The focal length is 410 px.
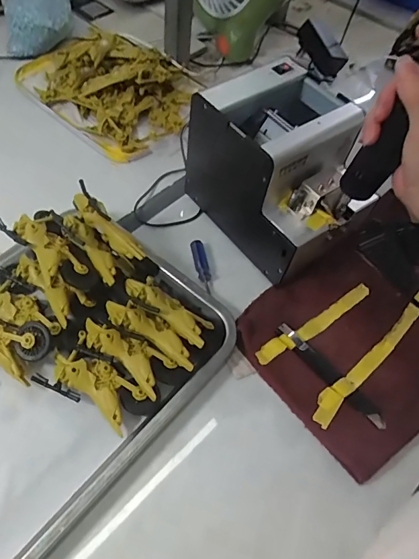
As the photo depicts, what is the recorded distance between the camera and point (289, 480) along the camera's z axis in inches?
14.28

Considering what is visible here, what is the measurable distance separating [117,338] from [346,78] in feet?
2.04

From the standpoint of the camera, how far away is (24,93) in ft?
2.03

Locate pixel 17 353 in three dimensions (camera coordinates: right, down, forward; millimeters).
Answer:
(-184, 71, 374)

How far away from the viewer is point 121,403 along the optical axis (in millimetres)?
377

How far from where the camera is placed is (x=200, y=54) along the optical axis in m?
0.73

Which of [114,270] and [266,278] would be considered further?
[266,278]

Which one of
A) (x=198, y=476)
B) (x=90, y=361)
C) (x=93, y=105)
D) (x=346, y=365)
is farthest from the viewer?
(x=93, y=105)

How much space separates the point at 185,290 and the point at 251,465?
0.625 ft

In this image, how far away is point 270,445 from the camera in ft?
1.24

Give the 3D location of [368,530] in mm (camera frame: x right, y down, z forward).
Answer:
(133, 212, 342)

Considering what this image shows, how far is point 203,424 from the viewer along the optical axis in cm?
37.6

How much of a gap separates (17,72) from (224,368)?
56.5 centimetres

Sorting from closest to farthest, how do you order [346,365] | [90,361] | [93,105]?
[90,361]
[346,365]
[93,105]

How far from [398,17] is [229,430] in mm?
853

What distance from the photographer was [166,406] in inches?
14.99

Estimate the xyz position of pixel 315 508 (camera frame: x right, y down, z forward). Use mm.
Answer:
(91, 200, 351)

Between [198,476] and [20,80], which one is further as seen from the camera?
[20,80]

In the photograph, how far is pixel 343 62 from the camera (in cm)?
71.6

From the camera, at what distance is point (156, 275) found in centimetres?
46.5

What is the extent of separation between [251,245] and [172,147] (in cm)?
21.4

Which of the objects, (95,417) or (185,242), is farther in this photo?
(185,242)

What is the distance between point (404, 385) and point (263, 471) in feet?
0.56
